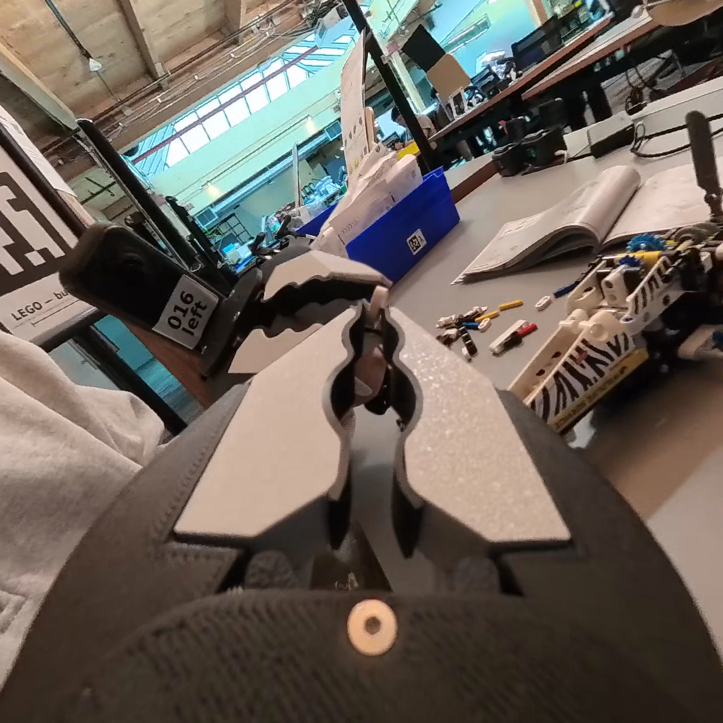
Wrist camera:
Say which is more distant from the camera: the point at 536,438 or the point at 77,355. Format: JSON
Answer:
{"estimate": "point at 77,355"}
Is distance camera to the point at 571,104 smaller than 5000 millimetres? Format: JSON
Answer:
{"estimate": true}
Range to the point at 62,212? Report lengths in millimetres. Format: JSON
Answer:
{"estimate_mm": 667}
Tell me the distance from the camera to the point at 483,271. Report lengths in millimetres. Format: JSON
Answer:
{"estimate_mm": 464}
depth from camera for the point at 645,386
Report lengths in millimetres. Format: JSON
Answer:
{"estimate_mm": 222}
